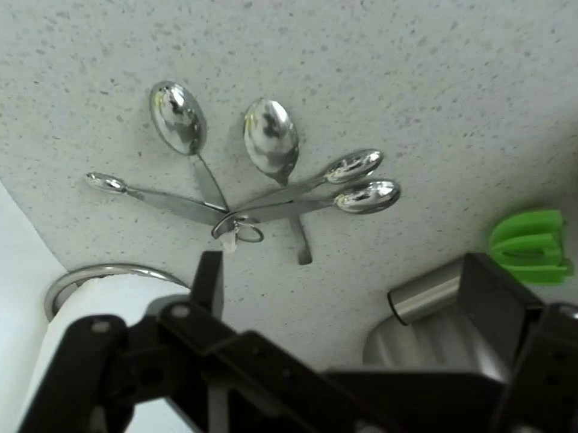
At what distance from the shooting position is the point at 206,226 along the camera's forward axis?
0.333m

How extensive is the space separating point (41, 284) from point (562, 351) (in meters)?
0.376

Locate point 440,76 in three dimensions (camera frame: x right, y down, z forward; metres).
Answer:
(0.089, -0.083, 0.268)

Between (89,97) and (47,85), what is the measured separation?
23mm

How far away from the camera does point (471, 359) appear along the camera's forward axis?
0.405 m

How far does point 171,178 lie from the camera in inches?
11.70

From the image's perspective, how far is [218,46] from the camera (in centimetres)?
23.8

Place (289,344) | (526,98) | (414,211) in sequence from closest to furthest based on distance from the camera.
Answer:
(526,98)
(414,211)
(289,344)

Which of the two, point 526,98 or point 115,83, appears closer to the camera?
point 115,83

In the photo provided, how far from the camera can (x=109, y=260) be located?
349 millimetres

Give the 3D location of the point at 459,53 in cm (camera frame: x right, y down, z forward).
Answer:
(9.6, -9.3, 25.9)

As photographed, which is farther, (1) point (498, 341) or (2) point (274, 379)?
(1) point (498, 341)

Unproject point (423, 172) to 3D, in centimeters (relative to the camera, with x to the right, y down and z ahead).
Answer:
(9.5, -3.1, 32.1)

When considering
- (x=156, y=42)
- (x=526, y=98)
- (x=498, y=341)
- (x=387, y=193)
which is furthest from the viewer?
(x=387, y=193)

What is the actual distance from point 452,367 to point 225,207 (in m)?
0.252

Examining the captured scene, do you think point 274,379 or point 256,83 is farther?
point 256,83

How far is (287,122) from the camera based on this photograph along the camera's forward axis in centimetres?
27.2

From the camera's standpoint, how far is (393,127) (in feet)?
0.951

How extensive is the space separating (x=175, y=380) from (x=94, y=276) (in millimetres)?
273

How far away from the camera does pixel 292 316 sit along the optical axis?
17.15 inches

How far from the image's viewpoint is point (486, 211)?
357mm

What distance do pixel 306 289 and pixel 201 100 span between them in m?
0.210

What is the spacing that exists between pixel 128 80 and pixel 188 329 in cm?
18.7
